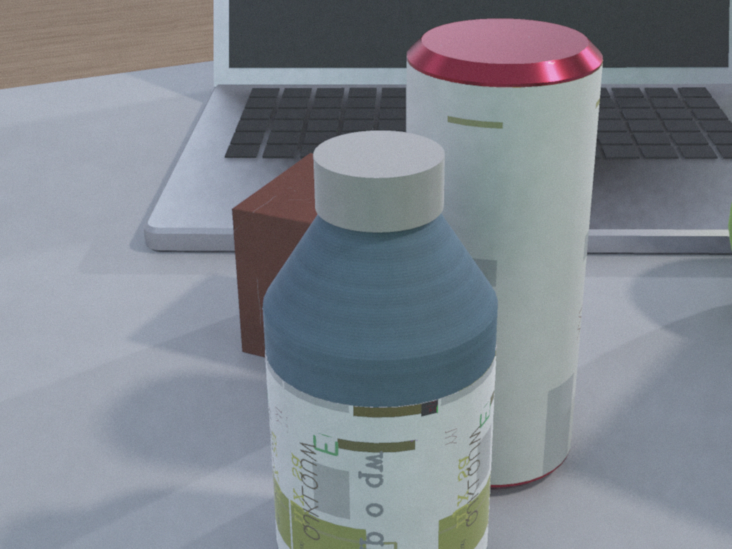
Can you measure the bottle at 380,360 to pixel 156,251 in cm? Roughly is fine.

27 cm

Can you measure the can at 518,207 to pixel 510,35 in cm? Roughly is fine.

5 cm

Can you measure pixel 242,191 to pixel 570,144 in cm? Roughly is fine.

26 cm

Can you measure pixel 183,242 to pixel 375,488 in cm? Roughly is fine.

25 cm

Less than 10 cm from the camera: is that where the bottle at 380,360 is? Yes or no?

no

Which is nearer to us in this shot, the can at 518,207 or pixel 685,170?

the can at 518,207

